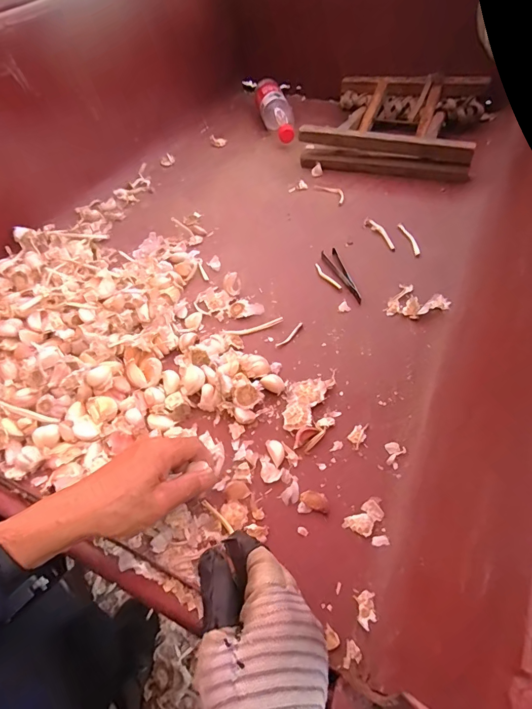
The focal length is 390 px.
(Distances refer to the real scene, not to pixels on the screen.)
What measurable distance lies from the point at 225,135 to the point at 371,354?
2.260 ft

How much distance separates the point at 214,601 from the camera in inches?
9.75

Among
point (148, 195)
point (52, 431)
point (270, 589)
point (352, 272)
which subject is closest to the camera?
point (270, 589)

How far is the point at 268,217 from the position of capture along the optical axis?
0.672 metres

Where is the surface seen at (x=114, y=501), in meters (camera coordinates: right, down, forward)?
(-0.109, 0.105, 0.282)

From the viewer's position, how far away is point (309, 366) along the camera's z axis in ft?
1.506

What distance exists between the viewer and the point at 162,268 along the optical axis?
561 mm

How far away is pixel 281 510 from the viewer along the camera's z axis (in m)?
0.362

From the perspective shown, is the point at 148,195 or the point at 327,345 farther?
the point at 148,195

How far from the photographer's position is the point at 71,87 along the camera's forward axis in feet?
2.019

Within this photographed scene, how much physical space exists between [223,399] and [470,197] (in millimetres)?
538

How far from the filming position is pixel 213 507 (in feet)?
1.191

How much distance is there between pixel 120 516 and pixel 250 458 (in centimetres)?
14.0

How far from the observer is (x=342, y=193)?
694 mm

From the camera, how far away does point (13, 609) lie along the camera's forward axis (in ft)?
0.864

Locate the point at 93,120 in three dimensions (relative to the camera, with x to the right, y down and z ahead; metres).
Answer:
(-0.294, -0.399, 0.668)

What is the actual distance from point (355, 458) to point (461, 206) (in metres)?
0.476

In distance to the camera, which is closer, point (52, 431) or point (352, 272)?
point (52, 431)

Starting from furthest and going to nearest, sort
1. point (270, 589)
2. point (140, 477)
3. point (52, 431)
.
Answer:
point (52, 431), point (140, 477), point (270, 589)

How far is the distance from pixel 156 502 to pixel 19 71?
2.004 ft

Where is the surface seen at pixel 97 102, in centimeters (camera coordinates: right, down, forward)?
(-28.6, -42.8, 66.7)

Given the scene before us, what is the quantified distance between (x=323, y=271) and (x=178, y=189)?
1.204ft
